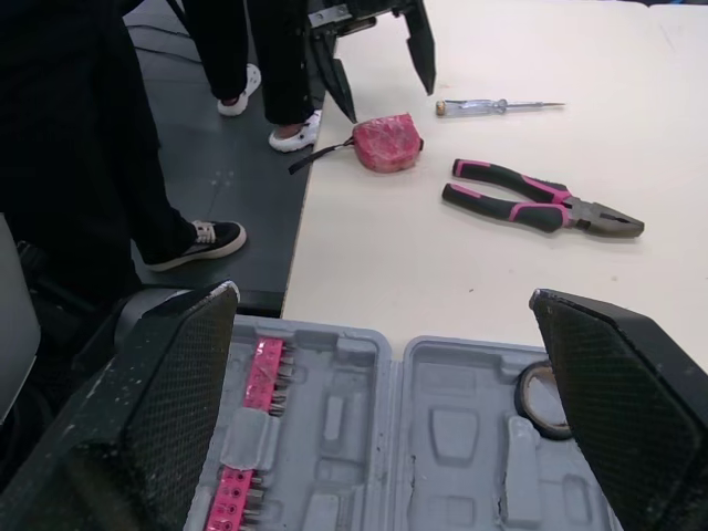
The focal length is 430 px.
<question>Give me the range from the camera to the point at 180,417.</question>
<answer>6.9 cm</answer>
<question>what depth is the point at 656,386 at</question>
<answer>6.2 cm</answer>
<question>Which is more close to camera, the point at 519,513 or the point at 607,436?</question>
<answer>The point at 607,436</answer>
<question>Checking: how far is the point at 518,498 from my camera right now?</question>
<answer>22.6 cm</answer>
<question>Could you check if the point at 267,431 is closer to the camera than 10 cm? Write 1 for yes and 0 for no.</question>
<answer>0</answer>
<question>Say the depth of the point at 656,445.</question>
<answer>6.2 cm</answer>
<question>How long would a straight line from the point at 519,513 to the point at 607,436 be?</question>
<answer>18.3 cm</answer>
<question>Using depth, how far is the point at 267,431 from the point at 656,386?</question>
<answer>21.9 cm</answer>
